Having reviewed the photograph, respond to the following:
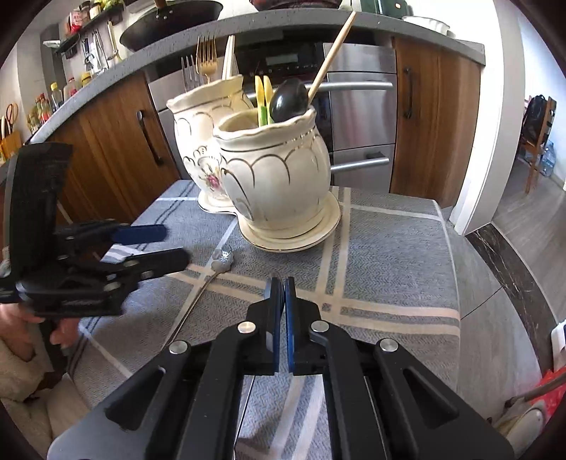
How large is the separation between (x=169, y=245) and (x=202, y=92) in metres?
0.176

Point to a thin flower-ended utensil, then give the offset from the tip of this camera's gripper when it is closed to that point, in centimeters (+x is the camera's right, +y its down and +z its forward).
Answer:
(223, 260), offset (-5.6, -0.9, 7.4)

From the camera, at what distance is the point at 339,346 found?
0.215 ft

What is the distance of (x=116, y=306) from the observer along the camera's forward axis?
3.84 inches

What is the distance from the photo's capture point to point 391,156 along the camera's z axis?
55.1 cm

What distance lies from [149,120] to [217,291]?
431mm

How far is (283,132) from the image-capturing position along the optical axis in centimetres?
12.5

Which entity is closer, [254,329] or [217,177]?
[254,329]

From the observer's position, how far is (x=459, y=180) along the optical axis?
2.172ft

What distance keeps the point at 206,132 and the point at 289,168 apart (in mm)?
90

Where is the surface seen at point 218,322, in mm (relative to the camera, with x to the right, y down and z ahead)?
(-50, 73, 161)

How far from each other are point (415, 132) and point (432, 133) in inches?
3.25

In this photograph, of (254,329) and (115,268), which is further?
(115,268)

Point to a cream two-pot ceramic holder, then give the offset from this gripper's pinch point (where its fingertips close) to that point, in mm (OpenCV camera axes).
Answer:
[279, 184], offset (-1, -68, 13)

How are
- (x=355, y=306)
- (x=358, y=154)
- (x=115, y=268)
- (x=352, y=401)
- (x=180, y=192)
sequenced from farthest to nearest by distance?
1. (x=358, y=154)
2. (x=180, y=192)
3. (x=355, y=306)
4. (x=115, y=268)
5. (x=352, y=401)

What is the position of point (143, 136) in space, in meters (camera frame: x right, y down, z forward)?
(-0.317, -0.222, 0.397)

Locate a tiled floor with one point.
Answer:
(524, 269)

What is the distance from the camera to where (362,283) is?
164mm

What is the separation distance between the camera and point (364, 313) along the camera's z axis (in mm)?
146

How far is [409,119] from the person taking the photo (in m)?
0.471

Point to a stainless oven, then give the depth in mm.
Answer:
(357, 117), 463 mm
